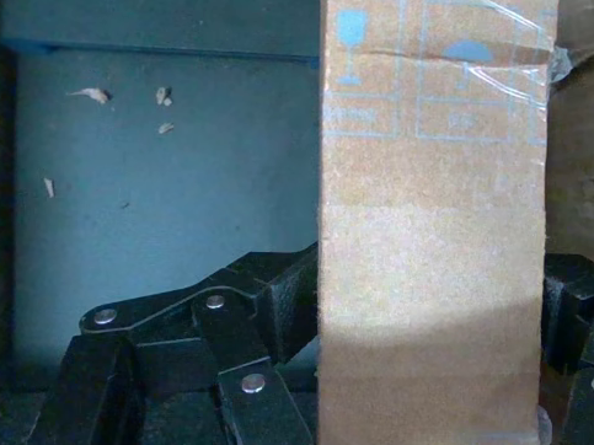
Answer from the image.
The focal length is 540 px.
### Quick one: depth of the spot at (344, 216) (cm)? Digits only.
11.5

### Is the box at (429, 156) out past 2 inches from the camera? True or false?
true

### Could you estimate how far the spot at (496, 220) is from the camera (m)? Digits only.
0.113

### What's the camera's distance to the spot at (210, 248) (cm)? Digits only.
29.3

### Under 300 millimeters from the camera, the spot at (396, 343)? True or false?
true

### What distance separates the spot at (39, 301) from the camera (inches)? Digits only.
11.8

